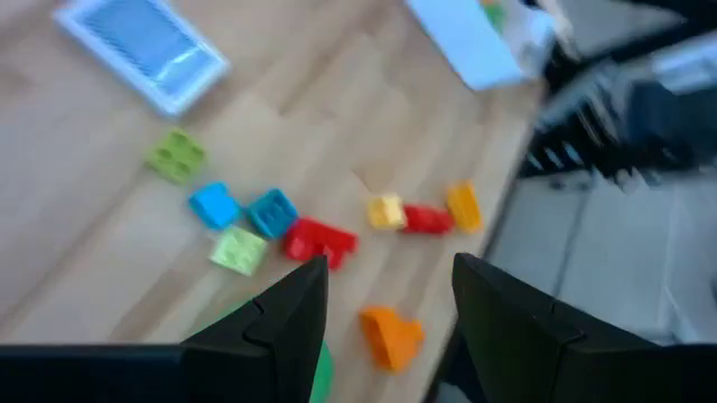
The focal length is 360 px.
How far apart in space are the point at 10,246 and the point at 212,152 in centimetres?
14.2

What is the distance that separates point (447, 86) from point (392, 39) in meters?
0.103

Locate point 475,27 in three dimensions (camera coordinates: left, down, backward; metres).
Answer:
(-0.137, -0.213, -0.433)

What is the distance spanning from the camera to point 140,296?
0.266m

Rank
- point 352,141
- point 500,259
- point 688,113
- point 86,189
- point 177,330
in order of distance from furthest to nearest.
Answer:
point 688,113
point 500,259
point 352,141
point 177,330
point 86,189

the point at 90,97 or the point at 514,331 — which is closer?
the point at 514,331

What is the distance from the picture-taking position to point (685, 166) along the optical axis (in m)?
0.645

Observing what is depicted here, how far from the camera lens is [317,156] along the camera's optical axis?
0.364 metres

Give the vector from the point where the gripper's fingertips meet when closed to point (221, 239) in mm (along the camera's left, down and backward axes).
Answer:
(122, 8, -178)

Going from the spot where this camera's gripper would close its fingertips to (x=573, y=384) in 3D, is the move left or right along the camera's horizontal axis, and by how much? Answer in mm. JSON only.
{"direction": "right", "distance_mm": 23}

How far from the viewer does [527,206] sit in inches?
81.57

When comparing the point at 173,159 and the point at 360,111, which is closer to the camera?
the point at 173,159

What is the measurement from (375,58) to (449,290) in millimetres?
297

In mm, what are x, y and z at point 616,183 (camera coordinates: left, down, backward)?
(-542, -46, -763)

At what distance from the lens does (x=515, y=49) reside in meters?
0.528

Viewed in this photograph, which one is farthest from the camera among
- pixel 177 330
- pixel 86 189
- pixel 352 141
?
pixel 352 141

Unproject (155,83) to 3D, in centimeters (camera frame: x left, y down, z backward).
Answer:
(15.3, -9.0, -26.7)

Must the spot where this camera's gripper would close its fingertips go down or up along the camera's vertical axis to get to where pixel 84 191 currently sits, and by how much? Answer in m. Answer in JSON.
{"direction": "up", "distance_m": 0.028}

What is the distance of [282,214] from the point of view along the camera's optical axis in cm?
31.7

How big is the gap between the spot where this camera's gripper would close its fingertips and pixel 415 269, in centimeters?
32.9

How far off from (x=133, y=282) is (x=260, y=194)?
119 mm

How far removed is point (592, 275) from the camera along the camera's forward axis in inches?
97.23

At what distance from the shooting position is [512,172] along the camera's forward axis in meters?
0.566

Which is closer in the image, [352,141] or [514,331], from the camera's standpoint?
[514,331]

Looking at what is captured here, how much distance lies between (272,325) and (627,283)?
3.493 meters

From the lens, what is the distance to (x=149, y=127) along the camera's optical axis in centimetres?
27.8

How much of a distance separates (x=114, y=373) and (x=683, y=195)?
4.964 m
